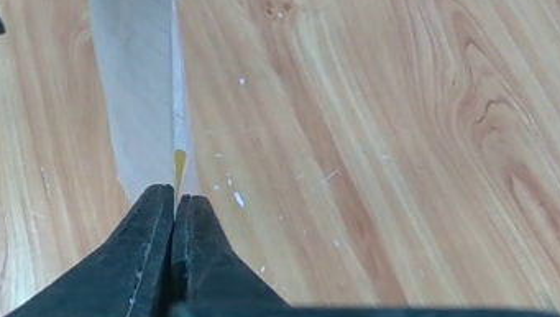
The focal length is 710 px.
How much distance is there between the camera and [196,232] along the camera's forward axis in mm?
116

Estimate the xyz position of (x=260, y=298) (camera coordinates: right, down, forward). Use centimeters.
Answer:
(-0.3, 1.8, 9.0)

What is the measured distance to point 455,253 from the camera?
374 millimetres

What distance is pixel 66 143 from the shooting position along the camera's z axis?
0.37m

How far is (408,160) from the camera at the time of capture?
1.283 ft

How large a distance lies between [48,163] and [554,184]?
0.27 m

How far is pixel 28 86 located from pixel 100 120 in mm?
46

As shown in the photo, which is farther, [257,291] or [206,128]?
[206,128]

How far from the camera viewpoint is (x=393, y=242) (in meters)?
0.37

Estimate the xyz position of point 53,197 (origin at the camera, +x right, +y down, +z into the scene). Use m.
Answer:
(-0.118, 0.020, 0.356)

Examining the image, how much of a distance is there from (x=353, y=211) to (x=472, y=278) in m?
0.07

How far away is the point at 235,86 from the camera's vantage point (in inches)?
15.56

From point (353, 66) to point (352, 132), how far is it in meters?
0.04

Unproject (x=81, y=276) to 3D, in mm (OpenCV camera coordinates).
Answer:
(-27, 16, 95)

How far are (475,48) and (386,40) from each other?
53 millimetres

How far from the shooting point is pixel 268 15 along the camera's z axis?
0.42m

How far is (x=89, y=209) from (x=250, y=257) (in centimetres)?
8.6

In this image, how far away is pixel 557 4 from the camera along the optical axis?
44.6 cm

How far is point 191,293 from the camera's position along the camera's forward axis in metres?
0.09
